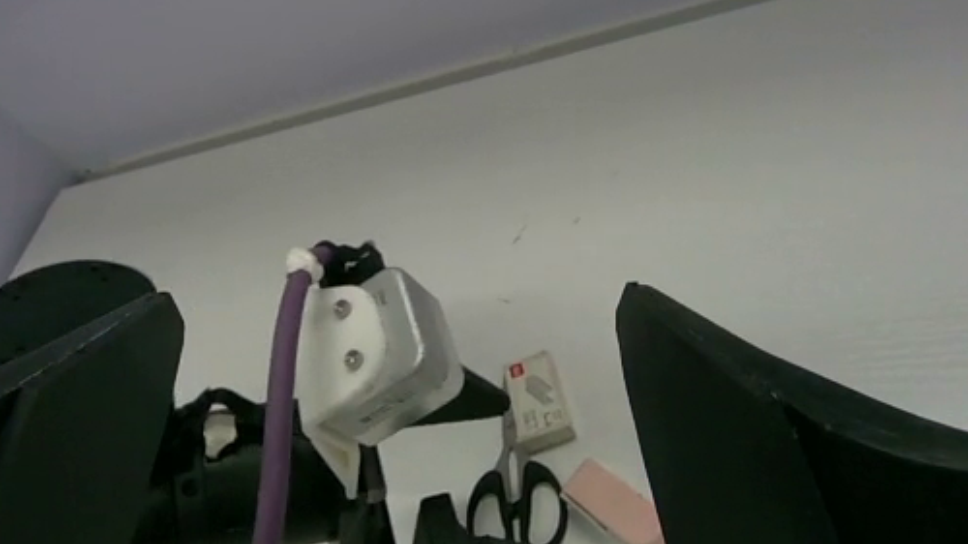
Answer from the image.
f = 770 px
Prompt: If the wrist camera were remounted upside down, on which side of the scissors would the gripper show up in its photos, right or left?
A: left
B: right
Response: B

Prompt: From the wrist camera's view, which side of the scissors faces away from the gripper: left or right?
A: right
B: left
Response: A

